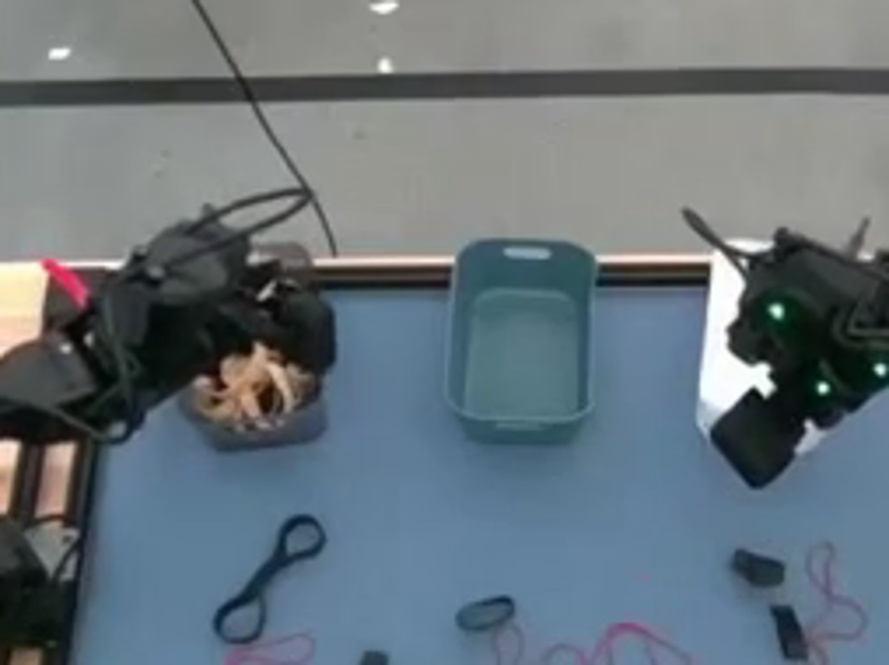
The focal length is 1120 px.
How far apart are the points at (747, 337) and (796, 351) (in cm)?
4.0
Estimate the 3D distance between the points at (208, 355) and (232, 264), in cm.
7.4
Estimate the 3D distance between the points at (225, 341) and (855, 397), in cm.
48.8
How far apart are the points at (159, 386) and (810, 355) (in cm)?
48.8
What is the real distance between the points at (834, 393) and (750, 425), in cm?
6.5
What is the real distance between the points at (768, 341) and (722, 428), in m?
0.07
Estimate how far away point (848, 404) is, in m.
0.83
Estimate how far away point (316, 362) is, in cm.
89.8
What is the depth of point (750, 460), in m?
0.84
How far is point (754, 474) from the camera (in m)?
0.84
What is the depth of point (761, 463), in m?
0.84
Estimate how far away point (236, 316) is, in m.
0.90
